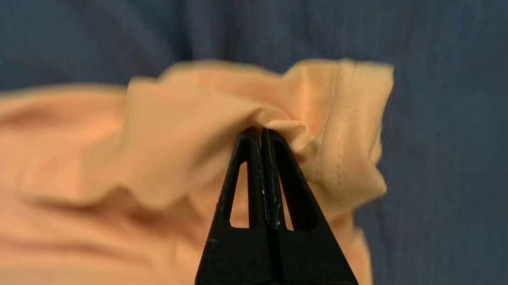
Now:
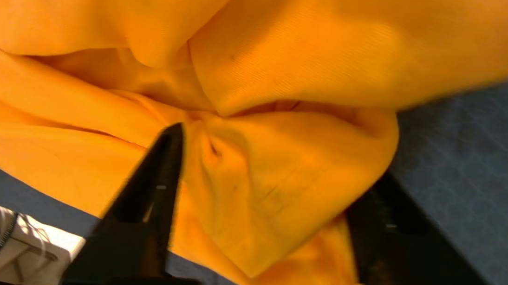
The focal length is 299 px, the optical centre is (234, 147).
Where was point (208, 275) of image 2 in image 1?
out of view
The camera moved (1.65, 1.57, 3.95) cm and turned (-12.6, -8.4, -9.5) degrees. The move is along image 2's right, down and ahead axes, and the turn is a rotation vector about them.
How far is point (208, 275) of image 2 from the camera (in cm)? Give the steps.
Same point in image 1: out of view, so can't triangulate
Depth ≈ 19.7 cm
